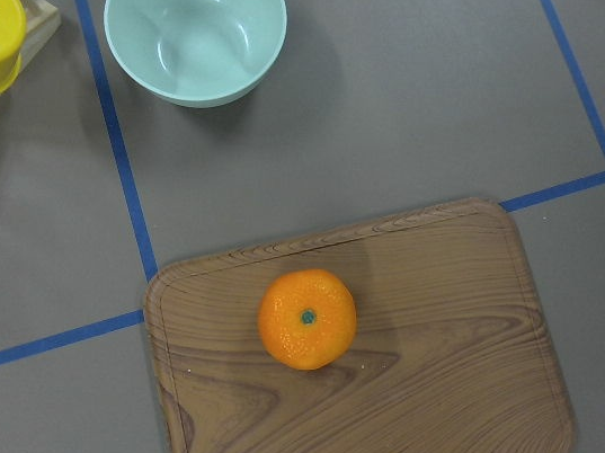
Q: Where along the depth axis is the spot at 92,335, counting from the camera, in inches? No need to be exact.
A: 15in.
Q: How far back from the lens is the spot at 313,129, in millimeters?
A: Its depth is about 439mm.
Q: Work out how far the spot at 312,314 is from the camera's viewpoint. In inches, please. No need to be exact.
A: 14in or so.
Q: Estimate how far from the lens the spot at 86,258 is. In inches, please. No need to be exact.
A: It's 16in away.
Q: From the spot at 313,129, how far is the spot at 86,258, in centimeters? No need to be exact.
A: About 21cm.
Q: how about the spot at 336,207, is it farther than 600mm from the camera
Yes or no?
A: No.
